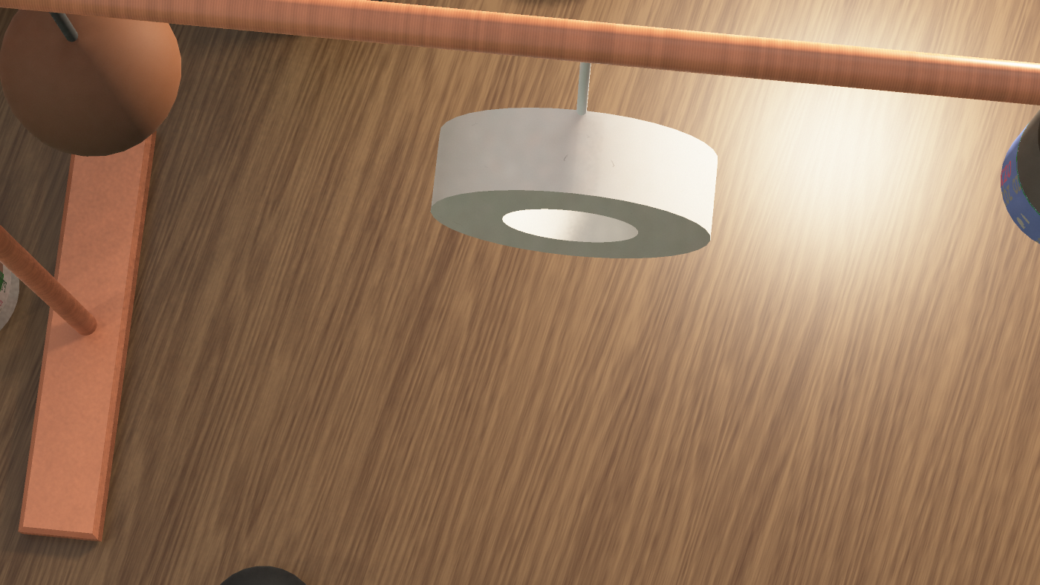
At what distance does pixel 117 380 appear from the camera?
871 mm

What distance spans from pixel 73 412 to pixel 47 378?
0.016 m

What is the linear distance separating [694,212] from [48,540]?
42.4 centimetres

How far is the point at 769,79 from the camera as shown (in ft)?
1.510

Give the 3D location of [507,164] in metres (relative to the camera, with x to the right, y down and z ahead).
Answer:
(-0.003, -0.028, 0.514)

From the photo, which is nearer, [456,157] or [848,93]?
[456,157]

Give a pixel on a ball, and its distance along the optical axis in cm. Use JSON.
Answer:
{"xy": [89, 80], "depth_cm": 49.5}

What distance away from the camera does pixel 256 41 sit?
907 millimetres

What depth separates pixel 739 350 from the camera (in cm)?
88.3

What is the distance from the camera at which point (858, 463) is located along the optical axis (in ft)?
2.868

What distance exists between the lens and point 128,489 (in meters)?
0.873

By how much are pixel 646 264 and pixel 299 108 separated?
5.84 inches

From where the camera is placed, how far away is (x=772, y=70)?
1.503 ft

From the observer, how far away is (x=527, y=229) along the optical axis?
55.3 centimetres

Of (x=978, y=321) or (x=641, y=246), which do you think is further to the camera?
(x=978, y=321)

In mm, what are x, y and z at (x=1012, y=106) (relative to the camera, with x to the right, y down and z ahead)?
(192, -73, 901)

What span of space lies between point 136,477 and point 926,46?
0.349 m
